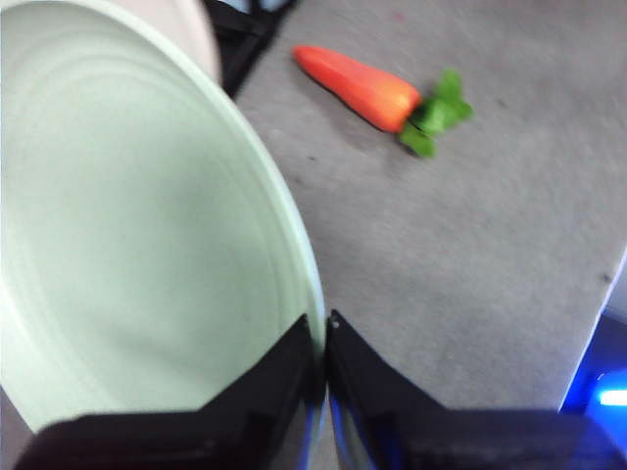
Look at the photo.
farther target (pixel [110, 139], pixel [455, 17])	pixel [455, 17]
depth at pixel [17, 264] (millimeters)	203
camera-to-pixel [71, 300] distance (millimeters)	200
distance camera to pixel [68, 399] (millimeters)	198
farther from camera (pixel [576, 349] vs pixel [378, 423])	pixel [576, 349]
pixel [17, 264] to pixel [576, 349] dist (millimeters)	351
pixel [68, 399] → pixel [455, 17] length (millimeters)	427
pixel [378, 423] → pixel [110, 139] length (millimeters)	143
